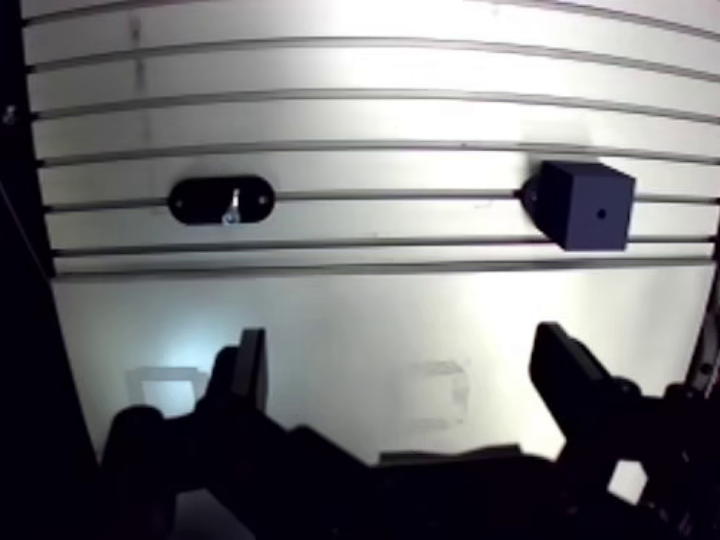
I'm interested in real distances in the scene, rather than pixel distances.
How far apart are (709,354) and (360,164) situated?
541mm

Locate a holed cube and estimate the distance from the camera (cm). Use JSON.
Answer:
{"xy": [581, 206], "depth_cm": 49.3}

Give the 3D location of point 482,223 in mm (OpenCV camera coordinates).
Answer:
(127, -48, 565)

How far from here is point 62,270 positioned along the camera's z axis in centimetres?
53.4

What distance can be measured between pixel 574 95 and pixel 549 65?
42mm

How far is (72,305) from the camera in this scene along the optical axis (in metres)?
0.538

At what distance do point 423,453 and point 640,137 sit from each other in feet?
1.496

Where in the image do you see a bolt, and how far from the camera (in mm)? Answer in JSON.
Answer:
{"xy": [232, 208], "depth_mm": 487}

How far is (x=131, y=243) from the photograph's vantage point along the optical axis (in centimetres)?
53.3

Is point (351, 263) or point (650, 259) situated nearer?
point (351, 263)

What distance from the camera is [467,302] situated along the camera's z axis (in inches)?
23.16

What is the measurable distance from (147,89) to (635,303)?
23.41 inches

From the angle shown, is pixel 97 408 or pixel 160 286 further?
pixel 97 408

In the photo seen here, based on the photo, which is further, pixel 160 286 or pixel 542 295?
pixel 542 295

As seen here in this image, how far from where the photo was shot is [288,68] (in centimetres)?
48.8

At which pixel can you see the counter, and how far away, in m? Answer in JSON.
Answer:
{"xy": [345, 309], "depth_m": 0.575}

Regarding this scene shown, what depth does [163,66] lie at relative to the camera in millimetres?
472

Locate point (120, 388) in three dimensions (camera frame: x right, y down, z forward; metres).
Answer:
(-0.273, 0.137, 0.580)

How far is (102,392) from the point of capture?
0.580 meters

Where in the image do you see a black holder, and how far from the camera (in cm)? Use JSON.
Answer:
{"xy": [196, 201], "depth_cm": 50.9}

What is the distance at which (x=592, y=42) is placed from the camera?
0.502 metres
